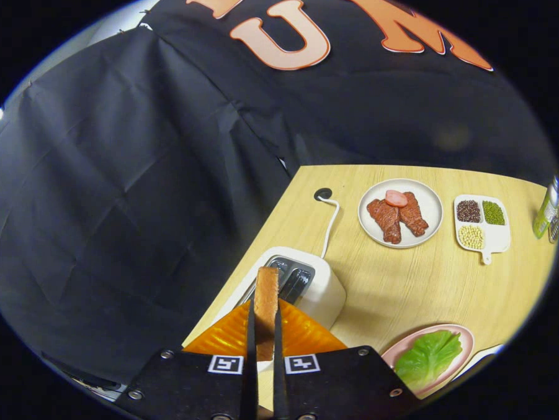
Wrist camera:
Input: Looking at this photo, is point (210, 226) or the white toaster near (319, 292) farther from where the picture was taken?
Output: point (210, 226)
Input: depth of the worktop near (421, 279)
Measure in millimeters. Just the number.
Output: 299
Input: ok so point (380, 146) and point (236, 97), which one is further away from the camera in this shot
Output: point (236, 97)
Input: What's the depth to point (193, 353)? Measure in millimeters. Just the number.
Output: 60
